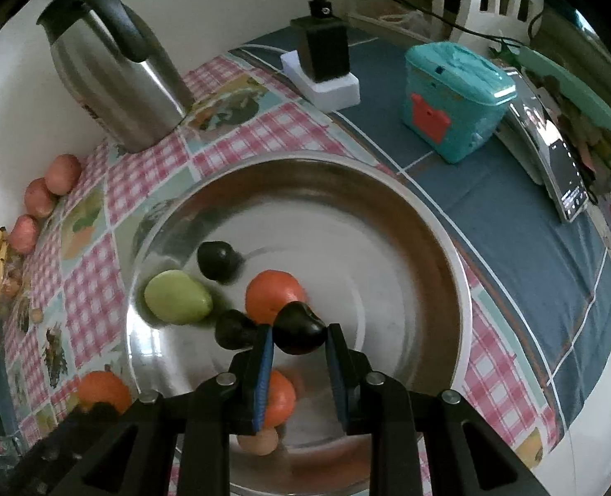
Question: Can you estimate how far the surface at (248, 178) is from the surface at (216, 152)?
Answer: roughly 8.5 centimeters

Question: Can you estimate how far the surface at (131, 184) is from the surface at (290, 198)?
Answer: roughly 20.9 centimeters

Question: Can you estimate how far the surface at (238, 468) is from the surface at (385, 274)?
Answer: roughly 16.6 centimeters

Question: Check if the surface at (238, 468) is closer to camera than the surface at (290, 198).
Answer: yep

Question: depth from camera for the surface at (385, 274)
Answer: roughly 16.5 centimeters

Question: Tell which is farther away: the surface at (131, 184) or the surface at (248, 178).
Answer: the surface at (131, 184)

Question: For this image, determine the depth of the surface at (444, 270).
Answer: roughly 13.3 centimeters

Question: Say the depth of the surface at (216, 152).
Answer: roughly 23.6 centimeters

